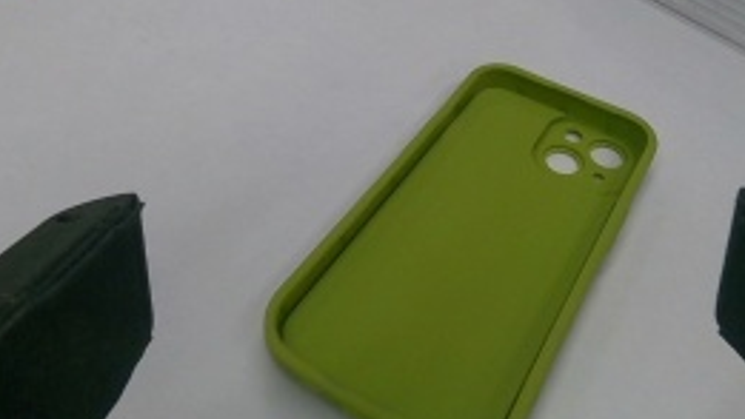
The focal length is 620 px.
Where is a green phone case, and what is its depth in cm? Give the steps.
Pixel: (469, 257)
Endpoints: (358, 204), (575, 313)
Span in pixels = sqrt((575 - 358)**2 + (313 - 204)**2) = 243 px
Real span ~ 7.7 cm
Distance = focal length * real span / span in pixels = 620 * 7.7 / 243 = 19.6 cm
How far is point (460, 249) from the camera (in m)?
0.207
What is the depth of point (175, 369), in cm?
17.7
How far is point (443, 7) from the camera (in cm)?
30.5
